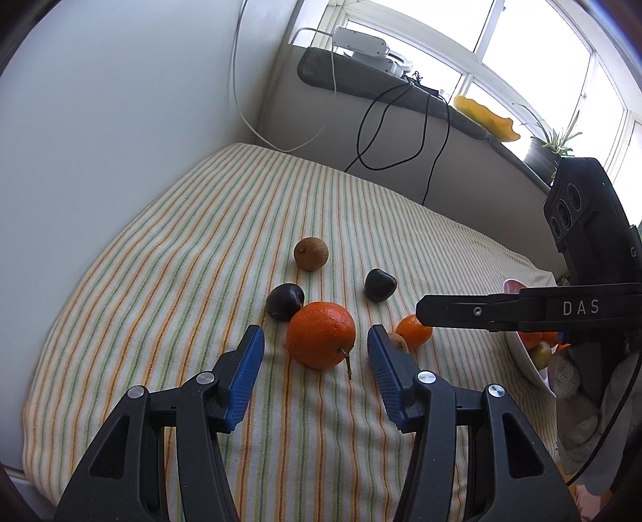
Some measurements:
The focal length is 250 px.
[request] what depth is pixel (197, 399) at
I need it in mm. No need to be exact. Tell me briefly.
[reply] Somewhere near 66 millimeters.
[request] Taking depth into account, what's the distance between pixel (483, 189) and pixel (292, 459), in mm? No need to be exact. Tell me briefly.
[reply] ~618 millimeters
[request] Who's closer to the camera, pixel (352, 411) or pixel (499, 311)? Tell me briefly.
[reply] The closer one is pixel (499, 311).
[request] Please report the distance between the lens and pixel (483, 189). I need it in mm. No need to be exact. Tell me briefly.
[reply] Somewhere near 464 millimeters.
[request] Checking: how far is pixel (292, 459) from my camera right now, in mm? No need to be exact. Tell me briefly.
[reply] Roughly 91 millimeters from the viewpoint.
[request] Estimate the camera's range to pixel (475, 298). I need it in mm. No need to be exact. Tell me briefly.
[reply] I'd say 113 millimeters.
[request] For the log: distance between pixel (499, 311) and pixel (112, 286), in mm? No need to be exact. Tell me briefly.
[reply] About 223 millimeters, straight-line.
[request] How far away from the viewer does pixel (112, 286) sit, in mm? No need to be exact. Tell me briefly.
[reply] Estimated at 122 millimeters.
